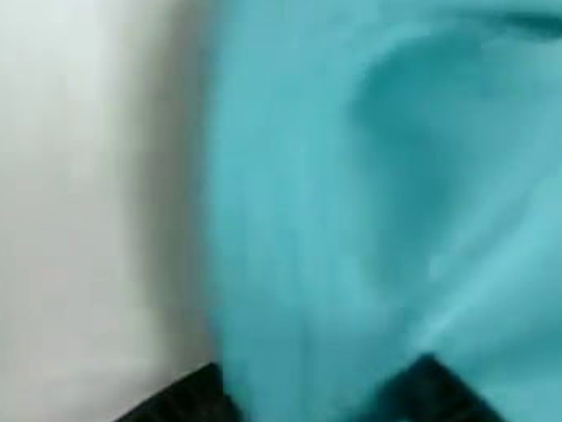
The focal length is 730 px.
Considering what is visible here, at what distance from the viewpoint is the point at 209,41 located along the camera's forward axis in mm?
108

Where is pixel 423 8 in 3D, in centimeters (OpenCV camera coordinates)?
(2.1, -2.9, 10.9)

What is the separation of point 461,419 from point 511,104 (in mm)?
48

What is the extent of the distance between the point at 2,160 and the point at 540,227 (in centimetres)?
8.5

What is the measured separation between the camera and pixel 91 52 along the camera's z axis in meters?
0.108

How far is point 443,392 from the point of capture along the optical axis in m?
0.112

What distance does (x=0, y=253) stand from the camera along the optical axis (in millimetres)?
117

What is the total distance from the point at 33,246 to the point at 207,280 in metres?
0.028

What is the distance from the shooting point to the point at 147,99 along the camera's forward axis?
0.110 metres

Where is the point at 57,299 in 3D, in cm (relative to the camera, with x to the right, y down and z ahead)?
(-3.7, 1.5, 12.0)

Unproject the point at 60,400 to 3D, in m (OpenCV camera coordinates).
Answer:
(-0.039, 0.033, 0.126)

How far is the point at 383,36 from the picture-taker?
109mm

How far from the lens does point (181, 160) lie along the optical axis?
11.3 centimetres

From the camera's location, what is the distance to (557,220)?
0.389 feet

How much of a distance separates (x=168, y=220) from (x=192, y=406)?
1.17 inches

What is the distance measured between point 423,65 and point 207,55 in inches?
1.27

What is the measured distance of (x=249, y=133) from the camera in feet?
0.364
